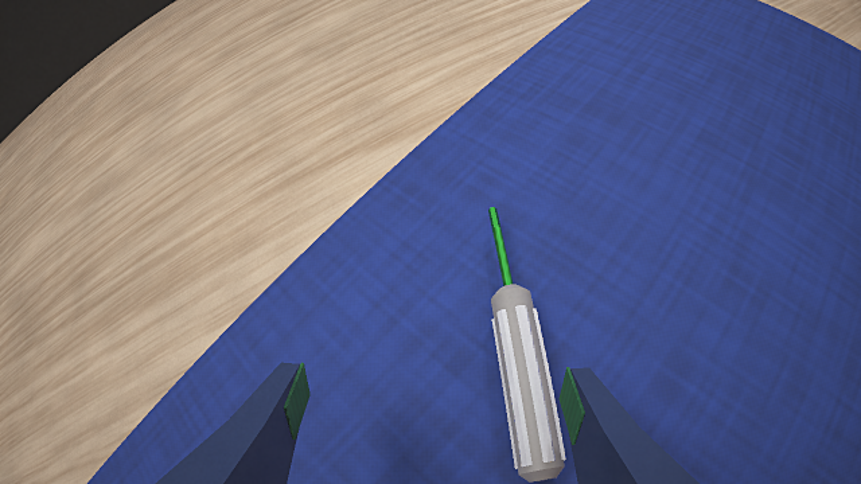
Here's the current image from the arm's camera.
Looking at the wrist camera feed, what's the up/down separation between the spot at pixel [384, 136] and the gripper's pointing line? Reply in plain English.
Around 41 millimetres up, I think.
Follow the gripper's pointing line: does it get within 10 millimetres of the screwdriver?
No.
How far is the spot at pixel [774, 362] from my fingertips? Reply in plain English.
It's 123 millimetres.
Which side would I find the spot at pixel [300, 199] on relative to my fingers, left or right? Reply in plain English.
The spot at pixel [300, 199]? left.
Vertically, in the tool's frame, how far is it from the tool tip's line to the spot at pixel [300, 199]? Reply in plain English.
Looks like 15 millimetres up.
